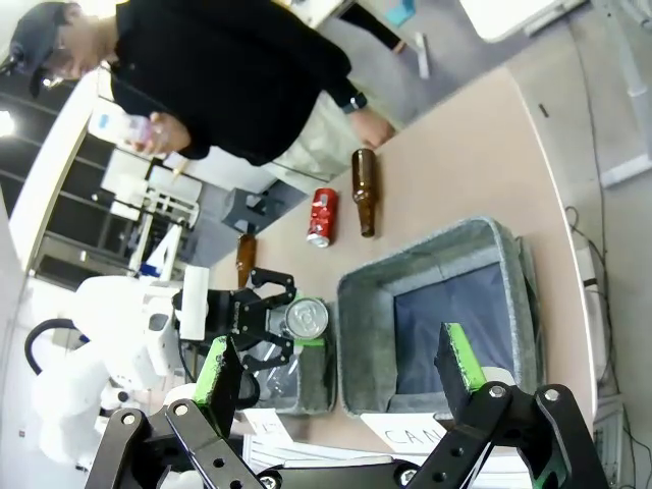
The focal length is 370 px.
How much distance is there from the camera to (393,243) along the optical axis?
656mm

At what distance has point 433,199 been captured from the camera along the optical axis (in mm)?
609

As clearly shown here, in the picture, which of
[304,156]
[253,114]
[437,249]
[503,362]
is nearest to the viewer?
[503,362]

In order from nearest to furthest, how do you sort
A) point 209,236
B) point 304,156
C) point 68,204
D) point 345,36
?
point 304,156 → point 345,36 → point 209,236 → point 68,204

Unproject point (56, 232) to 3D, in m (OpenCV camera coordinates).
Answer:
(-4.033, -0.281, 4.538)

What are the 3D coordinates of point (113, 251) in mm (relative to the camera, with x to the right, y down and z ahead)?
(-3274, -7, 5095)

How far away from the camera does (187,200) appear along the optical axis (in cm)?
481.4

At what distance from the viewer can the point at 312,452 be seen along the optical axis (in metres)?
0.677

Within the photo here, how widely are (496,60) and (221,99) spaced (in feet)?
5.156

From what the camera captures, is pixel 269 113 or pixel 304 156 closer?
pixel 269 113

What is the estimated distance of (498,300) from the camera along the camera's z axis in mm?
454

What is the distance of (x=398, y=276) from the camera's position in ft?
1.875

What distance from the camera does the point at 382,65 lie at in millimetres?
2519

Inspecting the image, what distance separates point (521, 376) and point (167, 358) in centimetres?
39.4

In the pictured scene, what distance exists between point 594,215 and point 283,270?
111.8cm

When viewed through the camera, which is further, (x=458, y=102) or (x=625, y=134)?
(x=625, y=134)

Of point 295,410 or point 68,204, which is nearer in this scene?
point 295,410

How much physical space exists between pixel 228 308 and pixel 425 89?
209.9 cm

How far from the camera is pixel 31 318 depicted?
3.965 m

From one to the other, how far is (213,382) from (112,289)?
0.422 metres

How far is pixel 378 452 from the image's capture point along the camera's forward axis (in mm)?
543

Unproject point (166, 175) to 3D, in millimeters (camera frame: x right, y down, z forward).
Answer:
(-2173, -1033, 4684)

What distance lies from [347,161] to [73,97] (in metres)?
6.024
